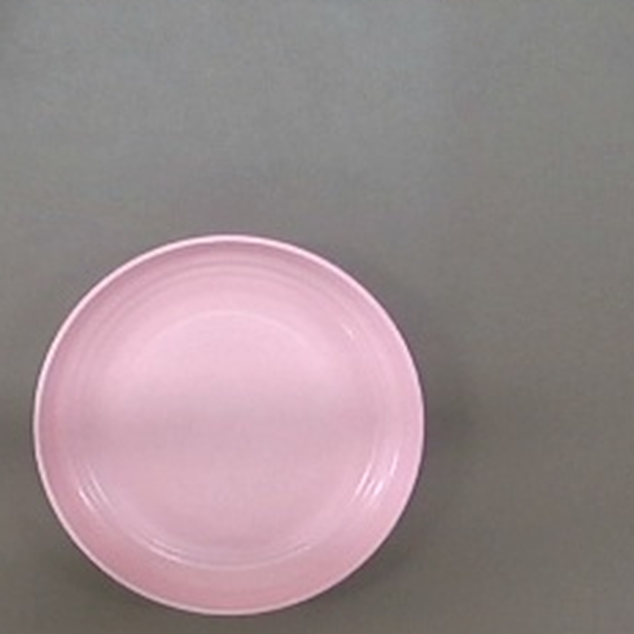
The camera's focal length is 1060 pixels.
Question: Quick check: the pink plate wider than 9 cm?
Answer: Yes

